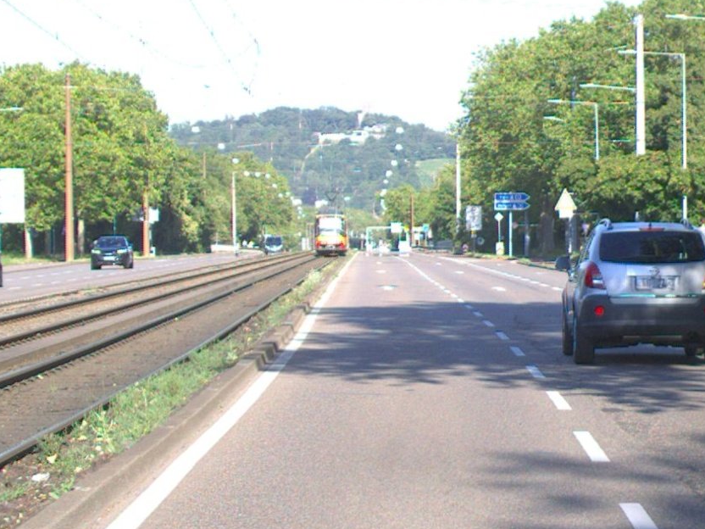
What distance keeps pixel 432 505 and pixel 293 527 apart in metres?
1.49

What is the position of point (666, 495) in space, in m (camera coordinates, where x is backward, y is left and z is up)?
(-17.55, -1.90, -1.39)

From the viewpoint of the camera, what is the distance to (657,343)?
3334cm

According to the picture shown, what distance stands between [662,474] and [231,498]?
333 cm

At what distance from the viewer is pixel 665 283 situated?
33.2 meters

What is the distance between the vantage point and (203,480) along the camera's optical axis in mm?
18417

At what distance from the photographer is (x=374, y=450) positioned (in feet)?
69.0

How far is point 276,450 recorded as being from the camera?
20.9 m

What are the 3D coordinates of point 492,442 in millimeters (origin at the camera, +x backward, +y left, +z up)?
(-22134, -1073, -1345)

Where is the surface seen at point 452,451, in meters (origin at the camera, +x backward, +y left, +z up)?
(-21.06, -0.73, -1.35)

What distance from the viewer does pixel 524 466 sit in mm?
19735

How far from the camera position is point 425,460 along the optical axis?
20.1 metres

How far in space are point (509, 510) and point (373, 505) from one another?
0.80 metres

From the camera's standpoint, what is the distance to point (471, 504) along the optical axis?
1677cm

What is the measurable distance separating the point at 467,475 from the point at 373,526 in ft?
11.1

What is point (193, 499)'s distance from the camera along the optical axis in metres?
17.1
